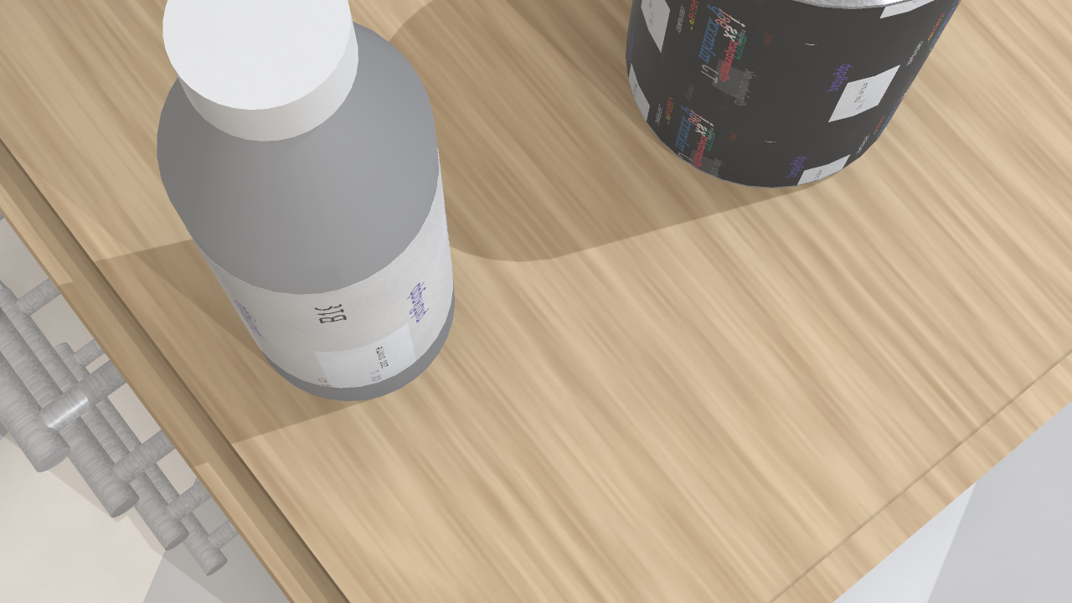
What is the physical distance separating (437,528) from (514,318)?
0.06m

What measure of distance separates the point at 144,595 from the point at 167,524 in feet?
0.47

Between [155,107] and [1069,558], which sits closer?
[155,107]

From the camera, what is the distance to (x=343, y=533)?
38.4cm

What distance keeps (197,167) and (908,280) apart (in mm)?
203

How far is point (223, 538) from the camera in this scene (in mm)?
678

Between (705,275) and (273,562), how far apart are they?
5.20 inches

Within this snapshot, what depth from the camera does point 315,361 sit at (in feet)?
1.17

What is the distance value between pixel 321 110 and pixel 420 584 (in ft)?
0.53

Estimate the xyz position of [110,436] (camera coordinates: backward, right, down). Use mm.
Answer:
(-603, -164, 52)

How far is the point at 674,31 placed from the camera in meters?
0.35

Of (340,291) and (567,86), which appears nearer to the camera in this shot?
(340,291)

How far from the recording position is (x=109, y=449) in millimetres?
601

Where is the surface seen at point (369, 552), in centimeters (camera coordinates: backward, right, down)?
(-38.3, -4.1, 6.1)

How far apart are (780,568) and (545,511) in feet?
0.19

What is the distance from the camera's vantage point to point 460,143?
414 millimetres

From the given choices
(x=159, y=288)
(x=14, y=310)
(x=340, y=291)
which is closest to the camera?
(x=340, y=291)

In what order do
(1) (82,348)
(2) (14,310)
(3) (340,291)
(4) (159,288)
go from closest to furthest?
(3) (340,291)
(4) (159,288)
(2) (14,310)
(1) (82,348)

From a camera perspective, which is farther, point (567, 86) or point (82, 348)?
point (82, 348)

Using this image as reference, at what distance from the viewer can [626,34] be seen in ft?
1.39

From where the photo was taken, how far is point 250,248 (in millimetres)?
285

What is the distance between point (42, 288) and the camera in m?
0.62

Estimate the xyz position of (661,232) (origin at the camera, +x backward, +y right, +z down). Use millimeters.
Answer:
(-407, 33, -18)
